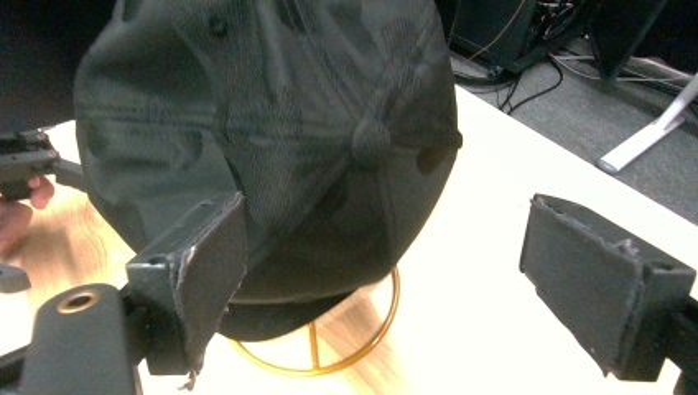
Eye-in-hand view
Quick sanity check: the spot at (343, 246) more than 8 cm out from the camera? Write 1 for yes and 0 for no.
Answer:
1
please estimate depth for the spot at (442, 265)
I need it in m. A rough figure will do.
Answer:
0.33
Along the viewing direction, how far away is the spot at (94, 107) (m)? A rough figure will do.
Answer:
0.15
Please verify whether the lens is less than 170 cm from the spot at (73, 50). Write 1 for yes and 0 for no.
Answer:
1
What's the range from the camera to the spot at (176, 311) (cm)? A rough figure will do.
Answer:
6
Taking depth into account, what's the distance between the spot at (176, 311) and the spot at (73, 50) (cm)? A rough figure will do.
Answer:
132
